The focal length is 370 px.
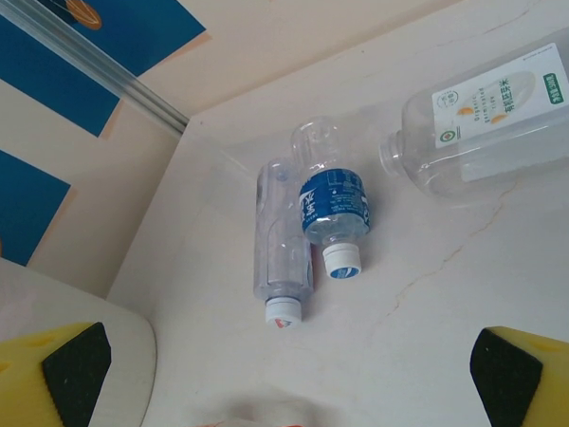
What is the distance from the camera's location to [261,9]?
1.671 feet

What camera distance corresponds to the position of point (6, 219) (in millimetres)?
607

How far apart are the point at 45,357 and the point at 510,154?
0.940ft

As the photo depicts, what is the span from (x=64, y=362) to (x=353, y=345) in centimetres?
26.0

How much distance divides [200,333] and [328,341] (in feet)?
0.604

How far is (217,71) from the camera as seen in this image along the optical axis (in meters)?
0.655

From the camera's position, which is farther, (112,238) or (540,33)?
(112,238)

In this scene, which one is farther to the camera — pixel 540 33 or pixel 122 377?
pixel 122 377

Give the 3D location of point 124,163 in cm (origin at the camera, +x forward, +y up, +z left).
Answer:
(75.7, 10.2, 32.6)

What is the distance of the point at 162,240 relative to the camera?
61.8 centimetres

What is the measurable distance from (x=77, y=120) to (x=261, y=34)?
39.6 cm

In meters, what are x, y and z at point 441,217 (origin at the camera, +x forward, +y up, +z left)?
(0.306, -0.003, -0.129)

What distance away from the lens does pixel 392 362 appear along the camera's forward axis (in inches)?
10.95

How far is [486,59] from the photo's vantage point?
1.154 feet

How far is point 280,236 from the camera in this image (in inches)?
14.35

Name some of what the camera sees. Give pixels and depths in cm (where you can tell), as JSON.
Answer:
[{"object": "clear bottle", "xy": [279, 243]}, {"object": "blue bottle", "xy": [332, 208], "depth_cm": 31.8}]

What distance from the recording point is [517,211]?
26.9 centimetres

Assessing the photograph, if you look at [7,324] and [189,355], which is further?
[189,355]
